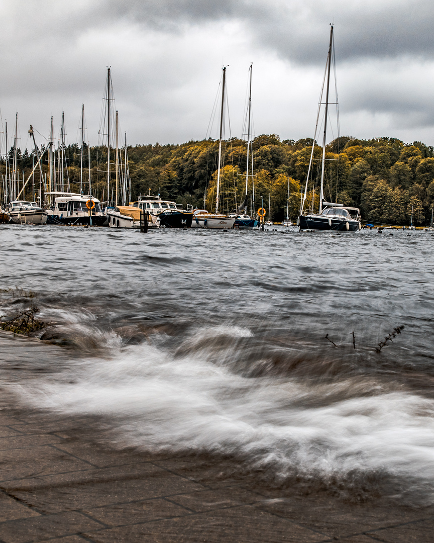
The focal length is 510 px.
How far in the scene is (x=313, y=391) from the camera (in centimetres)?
465

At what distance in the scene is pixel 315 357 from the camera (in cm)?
581

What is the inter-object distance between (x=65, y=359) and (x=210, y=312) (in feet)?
11.6

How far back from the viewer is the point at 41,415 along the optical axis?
3346mm

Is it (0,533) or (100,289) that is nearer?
(0,533)

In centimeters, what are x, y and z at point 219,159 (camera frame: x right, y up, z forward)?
(28, 1144, 5253)

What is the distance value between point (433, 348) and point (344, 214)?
1972 inches

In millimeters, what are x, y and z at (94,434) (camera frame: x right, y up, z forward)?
(-743, -990, 3119)

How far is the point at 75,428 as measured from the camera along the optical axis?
320 cm

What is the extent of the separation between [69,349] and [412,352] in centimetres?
401

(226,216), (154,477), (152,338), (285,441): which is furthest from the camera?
(226,216)

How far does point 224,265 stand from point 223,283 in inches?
186

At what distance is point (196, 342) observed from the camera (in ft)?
20.7

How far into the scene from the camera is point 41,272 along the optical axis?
12695 mm

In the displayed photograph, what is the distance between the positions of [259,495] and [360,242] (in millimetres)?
36016

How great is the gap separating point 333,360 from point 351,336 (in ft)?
4.69

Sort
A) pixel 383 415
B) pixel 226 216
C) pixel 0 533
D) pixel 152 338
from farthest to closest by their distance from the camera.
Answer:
pixel 226 216, pixel 152 338, pixel 383 415, pixel 0 533

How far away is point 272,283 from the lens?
40.2 ft

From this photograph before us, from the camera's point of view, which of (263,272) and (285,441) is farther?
(263,272)

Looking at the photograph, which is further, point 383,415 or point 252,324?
point 252,324

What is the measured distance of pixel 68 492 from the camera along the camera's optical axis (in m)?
2.28

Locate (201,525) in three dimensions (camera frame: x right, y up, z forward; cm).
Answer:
(-6, -103, 207)

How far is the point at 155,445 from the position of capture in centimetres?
304
